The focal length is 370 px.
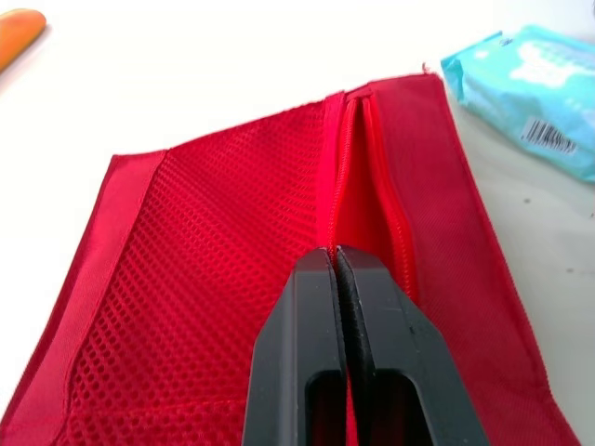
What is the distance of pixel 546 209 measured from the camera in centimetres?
13.8

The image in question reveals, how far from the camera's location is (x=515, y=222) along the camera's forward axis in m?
0.137

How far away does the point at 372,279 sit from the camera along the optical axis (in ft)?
0.241

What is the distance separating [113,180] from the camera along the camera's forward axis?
18.9 centimetres

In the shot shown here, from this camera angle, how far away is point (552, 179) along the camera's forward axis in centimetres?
14.7

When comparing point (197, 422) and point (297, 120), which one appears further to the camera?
point (297, 120)

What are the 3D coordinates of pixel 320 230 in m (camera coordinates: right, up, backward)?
(0.007, -0.003, -0.123)

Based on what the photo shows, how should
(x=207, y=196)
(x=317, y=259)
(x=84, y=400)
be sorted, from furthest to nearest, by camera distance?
1. (x=207, y=196)
2. (x=84, y=400)
3. (x=317, y=259)

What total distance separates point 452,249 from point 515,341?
3.1 centimetres

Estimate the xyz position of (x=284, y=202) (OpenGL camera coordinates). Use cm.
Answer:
(-0.6, 0.8, -14.0)

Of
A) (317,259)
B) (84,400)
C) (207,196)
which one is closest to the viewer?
(317,259)

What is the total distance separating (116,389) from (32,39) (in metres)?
0.471

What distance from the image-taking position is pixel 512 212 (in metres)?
0.140

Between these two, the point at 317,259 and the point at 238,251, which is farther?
the point at 238,251

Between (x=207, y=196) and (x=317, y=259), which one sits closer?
(x=317, y=259)

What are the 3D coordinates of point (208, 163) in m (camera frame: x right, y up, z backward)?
(-0.041, 0.027, -0.165)

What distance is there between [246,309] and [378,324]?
0.064 meters

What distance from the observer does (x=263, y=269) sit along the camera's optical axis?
0.413ft

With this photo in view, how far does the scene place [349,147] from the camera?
130 mm

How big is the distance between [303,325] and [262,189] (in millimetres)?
92

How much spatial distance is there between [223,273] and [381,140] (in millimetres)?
74

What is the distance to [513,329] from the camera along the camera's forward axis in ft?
0.339
